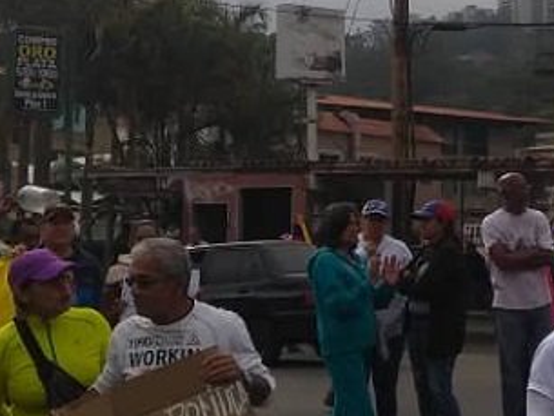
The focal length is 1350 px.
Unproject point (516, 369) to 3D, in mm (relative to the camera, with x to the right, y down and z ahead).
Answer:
(1568, 1058, 8731)

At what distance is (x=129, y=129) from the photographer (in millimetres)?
40355

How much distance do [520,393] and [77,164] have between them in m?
41.2

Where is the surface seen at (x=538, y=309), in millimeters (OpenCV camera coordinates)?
(1681, 654, 8576)

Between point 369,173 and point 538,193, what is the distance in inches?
188

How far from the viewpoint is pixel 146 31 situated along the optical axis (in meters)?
38.0

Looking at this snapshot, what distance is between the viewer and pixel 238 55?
40.1m

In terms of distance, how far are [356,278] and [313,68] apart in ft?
97.2

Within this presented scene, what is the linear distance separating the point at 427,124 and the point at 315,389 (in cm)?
3707

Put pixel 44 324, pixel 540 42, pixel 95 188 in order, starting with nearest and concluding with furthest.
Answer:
pixel 44 324 → pixel 95 188 → pixel 540 42

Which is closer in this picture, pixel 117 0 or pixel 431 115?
pixel 117 0

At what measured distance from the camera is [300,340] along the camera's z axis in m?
17.3

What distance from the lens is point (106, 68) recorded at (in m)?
38.2

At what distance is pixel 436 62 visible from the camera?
6871 centimetres

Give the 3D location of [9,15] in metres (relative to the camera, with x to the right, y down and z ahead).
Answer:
(-6.83, -4.94, 35.46)

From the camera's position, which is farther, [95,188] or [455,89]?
[455,89]

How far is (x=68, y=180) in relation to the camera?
75.9ft

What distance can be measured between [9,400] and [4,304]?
1722 millimetres

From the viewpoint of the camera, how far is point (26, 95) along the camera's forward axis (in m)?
26.3

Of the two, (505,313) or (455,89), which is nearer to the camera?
(505,313)

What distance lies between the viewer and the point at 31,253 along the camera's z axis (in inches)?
194

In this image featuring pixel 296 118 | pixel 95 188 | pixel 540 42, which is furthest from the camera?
pixel 540 42

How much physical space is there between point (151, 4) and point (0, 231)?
27.4 meters
